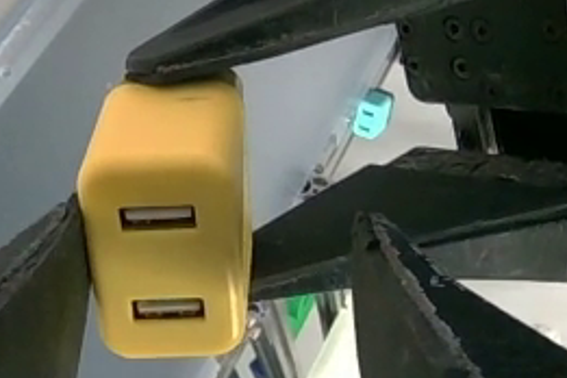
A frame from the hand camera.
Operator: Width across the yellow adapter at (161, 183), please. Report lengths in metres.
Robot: Width-wise, the yellow adapter at (161, 183) comes in at 0.027 m.
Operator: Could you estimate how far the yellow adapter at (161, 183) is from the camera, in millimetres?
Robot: The camera is separated from the yellow adapter at (161, 183) by 138 mm.
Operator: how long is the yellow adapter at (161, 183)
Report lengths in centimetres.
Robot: Lengthwise, the yellow adapter at (161, 183) comes in at around 4.8 cm.
